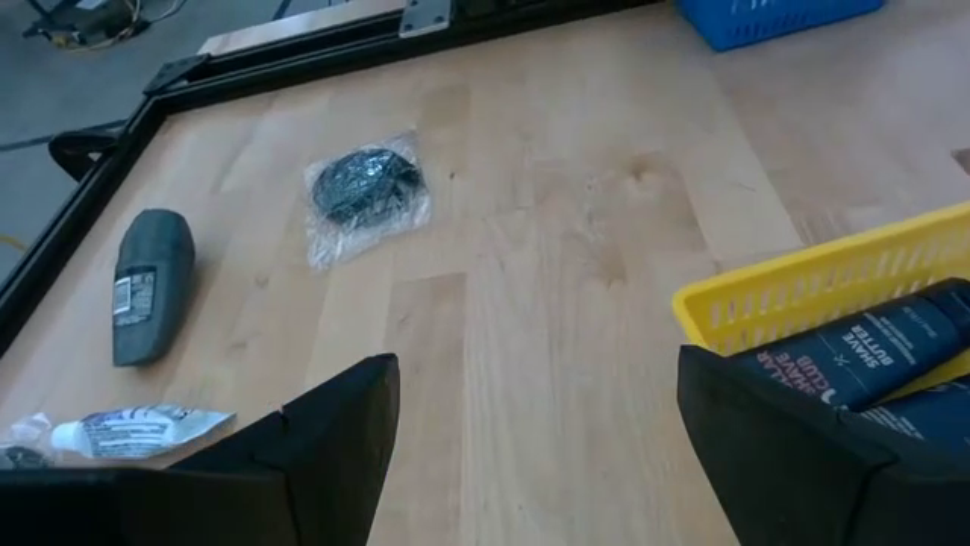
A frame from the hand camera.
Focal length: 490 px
the dark bottle seen at (857, 357) along-axis offset from the jaw tips	82 mm
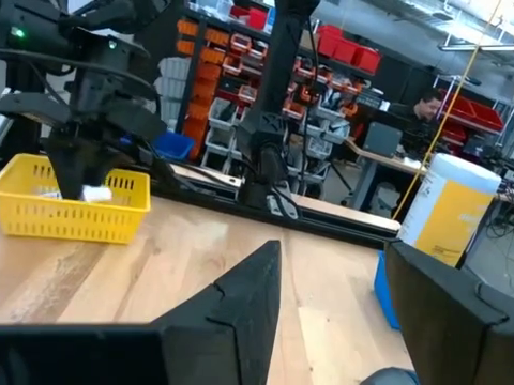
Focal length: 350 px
the yellow tray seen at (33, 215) along-axis offset from the jaw tips	234 mm
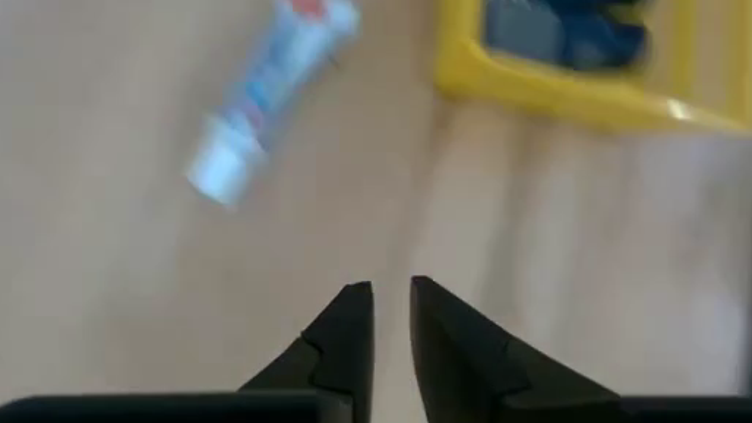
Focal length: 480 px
the yellow tray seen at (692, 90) along-axis offset from the jaw tips	149 mm
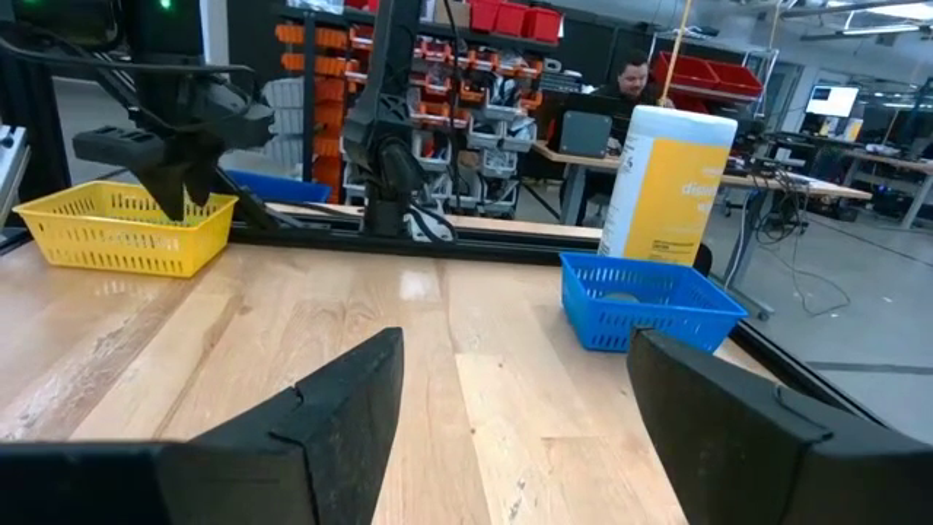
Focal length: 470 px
the blue tray seen at (601, 274) along-axis offset from the jaw tips	377 mm
